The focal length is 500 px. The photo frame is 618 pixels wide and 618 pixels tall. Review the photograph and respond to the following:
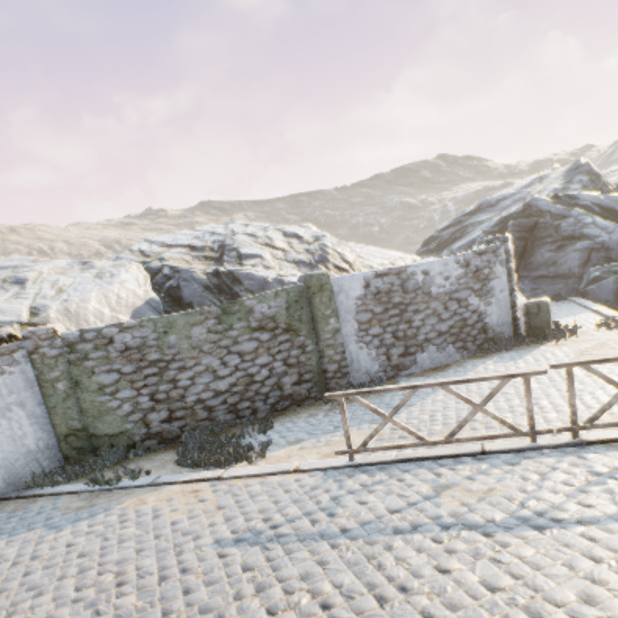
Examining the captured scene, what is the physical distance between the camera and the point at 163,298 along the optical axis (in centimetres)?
1699

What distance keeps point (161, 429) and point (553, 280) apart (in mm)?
18436

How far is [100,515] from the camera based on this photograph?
26.9 ft

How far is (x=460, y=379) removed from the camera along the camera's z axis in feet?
24.6

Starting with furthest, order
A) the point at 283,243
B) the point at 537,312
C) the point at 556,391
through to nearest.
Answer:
the point at 283,243 > the point at 537,312 > the point at 556,391

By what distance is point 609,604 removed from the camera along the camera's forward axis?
382cm

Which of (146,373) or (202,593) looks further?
(146,373)

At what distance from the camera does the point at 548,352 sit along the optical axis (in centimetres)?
1294

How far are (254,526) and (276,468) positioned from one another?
1.90 metres

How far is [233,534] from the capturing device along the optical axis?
21.4 ft

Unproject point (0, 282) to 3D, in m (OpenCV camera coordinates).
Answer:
(-8.20, -0.58, 14.14)

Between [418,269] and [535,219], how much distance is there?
1271 cm

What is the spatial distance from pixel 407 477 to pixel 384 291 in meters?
7.05

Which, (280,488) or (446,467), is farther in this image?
(280,488)

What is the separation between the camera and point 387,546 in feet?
17.8

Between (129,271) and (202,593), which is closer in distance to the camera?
(202,593)

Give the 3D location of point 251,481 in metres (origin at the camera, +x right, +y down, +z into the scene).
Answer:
(-0.99, 2.99, 8.33)

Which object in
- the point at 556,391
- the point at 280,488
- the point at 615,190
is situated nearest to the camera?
the point at 280,488

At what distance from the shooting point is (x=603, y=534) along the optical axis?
4794 millimetres

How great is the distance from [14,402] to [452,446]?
8.98 m

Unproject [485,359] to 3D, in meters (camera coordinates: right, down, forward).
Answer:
(4.96, 1.45, 13.68)

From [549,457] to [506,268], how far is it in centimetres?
894

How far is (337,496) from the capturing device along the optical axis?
23.0ft
